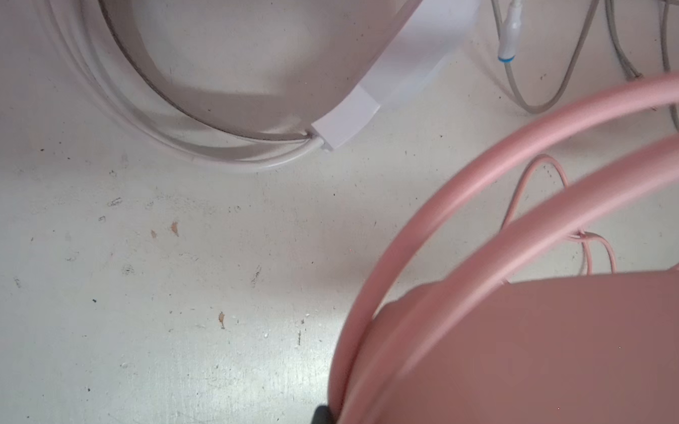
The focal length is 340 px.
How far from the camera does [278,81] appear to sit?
0.236 m

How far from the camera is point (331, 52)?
249mm

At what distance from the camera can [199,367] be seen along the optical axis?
8.59 inches

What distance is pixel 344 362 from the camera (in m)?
0.086

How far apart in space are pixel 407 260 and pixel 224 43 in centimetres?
20.3

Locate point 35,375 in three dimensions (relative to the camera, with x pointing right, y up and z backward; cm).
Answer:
(-17.5, -8.8, -18.7)

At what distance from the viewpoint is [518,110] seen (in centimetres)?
31.4

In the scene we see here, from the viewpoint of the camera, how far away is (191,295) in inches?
8.51

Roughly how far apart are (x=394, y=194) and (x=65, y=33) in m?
0.224

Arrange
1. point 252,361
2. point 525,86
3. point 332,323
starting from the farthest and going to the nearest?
point 525,86 → point 332,323 → point 252,361

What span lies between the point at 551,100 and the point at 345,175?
22.0 cm

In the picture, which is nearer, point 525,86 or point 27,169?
point 27,169

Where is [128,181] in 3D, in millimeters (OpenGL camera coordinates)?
(-127, 16, -203)

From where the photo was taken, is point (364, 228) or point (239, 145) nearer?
point (239, 145)

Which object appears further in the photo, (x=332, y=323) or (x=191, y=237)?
(x=332, y=323)

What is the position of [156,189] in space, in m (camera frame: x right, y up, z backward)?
(-0.113, 0.012, -0.209)

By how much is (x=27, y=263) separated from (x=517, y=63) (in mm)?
386

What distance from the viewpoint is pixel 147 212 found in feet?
0.679

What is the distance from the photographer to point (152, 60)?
208mm

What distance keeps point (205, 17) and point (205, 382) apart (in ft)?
0.722

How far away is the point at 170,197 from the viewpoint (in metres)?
0.212

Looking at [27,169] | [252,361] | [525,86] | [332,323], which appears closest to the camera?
[27,169]

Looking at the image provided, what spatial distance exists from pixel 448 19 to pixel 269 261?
0.555ft
